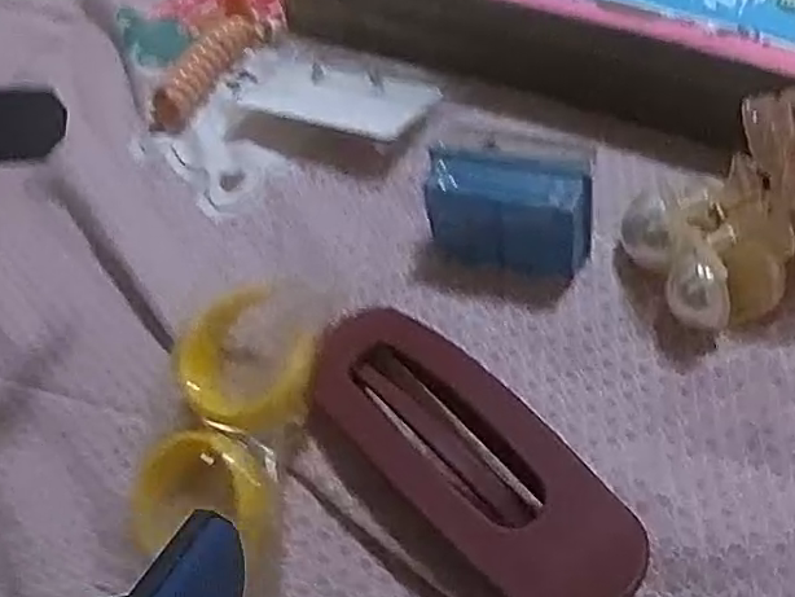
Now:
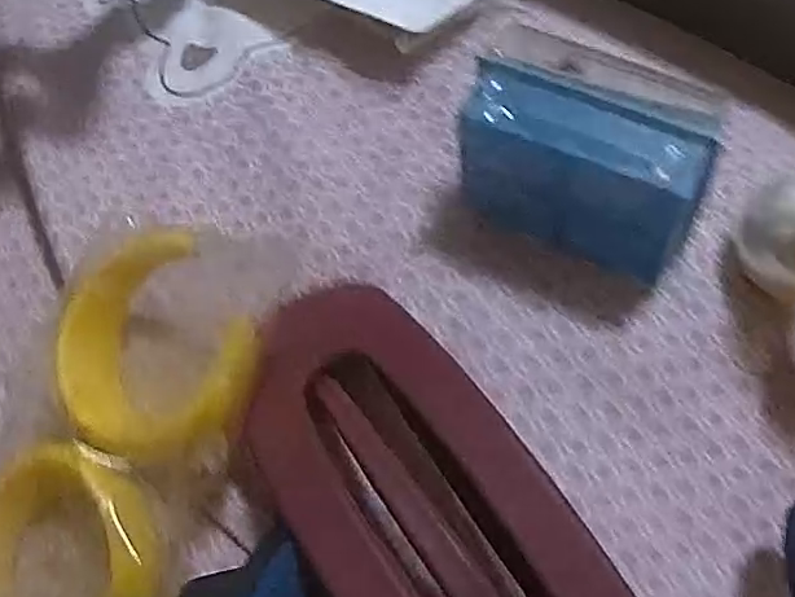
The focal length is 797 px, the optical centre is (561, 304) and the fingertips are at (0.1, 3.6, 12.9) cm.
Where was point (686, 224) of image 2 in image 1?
[585, 235]
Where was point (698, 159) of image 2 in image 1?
[580, 189]
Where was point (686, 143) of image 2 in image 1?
[570, 180]
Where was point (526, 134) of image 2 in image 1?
[468, 193]
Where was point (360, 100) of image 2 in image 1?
[354, 192]
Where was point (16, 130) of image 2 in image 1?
[104, 248]
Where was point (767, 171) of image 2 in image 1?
[633, 189]
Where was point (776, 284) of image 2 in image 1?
[651, 262]
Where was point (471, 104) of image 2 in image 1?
[430, 181]
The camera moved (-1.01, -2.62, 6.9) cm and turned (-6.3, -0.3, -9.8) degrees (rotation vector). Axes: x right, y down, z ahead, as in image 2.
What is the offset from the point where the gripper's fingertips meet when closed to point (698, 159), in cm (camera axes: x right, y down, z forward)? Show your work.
In image 1: (580, 189)
Lens distortion: small
With the camera's turn undone = (580, 189) rotated by (6.3, 0.3, 9.8) degrees = (612, 104)
Parallax in x = 612 - 698 = -86 px
Pixels from centre = 612 - 561 = 51 px
Depth = (focal length * move right - pixels from centre * move ahead) / parallax = (797 * (-1.01) - 51 * 6.9) / (-86) = (-804.97 - 351.9) / (-86) = -1156.87 / (-86) = 13.5 cm
Right of the camera = (x - centre x) * depth / focal length = (698 - 561) * 13.5 / 797 = 2.3 cm
Down from the camera = (y - centre y) * depth / focal length = (159 - 304) * 13.5 / 797 = -2.5 cm
Offset = (right, down, depth) - fingertips = (2.3, -2.5, 13.5) - (0.1, 3.6, 12.9) = (2.2, -6.1, 0.6) cm
Is that point where the fingertips would close? no
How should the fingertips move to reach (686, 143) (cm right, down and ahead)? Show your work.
In image 1: (570, 180)
Lens distortion: small
With the camera's turn undone = (570, 180) rotated by (6.3, 0.3, 9.8) degrees = (603, 93)
Parallax in x = 603 - 686 = -83 px
Pixels from centre = 603 - 561 = 42 px
Depth = (focal length * move right - pixels from centre * move ahead) / parallax = (797 * (-1.01) - 42 * 6.9) / (-83) = (-804.97 - 289.8) / (-83) = -1094.77 / (-83) = 13.2 cm
Right of the camera = (x - centre x) * depth / focal length = (686 - 561) * 13.2 / 797 = 2.1 cm
Down from the camera = (y - centre y) * depth / focal length = (143 - 304) * 13.2 / 797 = -2.7 cm
Offset = (right, down, depth) - fingertips = (2.1, -2.7, 13.2) - (0.1, 3.6, 12.9) = (2.0, -6.3, 0.3) cm
Is that point where the fingertips would close? no
